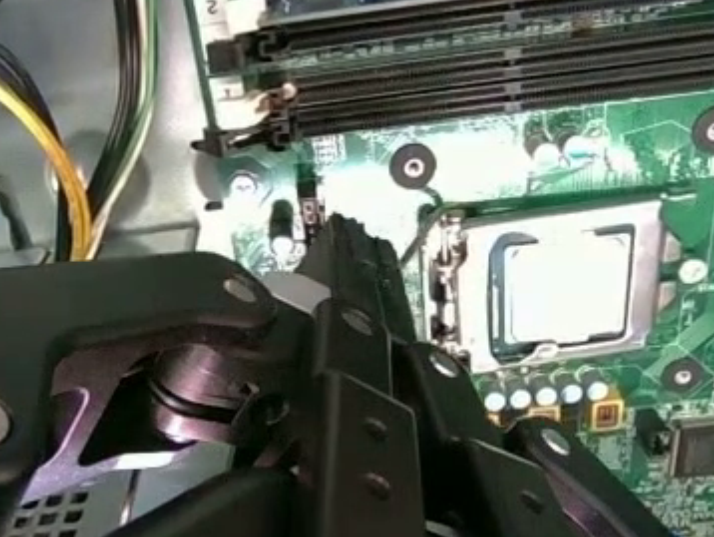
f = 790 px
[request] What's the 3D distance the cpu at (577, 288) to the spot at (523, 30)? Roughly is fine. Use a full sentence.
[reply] The real-world distance between the cpu at (577, 288) and the spot at (523, 30) is approximately 70 mm.
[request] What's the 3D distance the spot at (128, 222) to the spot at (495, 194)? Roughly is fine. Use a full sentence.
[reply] The real-world distance between the spot at (128, 222) and the spot at (495, 194) is approximately 99 mm.
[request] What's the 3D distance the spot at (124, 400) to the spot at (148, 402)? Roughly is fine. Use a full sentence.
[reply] The real-world distance between the spot at (124, 400) and the spot at (148, 402) is approximately 3 mm.
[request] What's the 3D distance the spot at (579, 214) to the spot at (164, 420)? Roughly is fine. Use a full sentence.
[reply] The real-world distance between the spot at (579, 214) and the spot at (164, 420) is approximately 135 mm.
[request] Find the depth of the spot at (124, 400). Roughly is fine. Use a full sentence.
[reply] The camera is separated from the spot at (124, 400) by 109 mm.
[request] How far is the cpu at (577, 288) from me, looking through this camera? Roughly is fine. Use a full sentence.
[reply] The cpu at (577, 288) lies at roughly 218 mm from the camera.
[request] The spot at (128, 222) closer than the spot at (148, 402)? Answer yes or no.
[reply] No.
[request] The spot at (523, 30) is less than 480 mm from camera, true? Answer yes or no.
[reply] Yes.
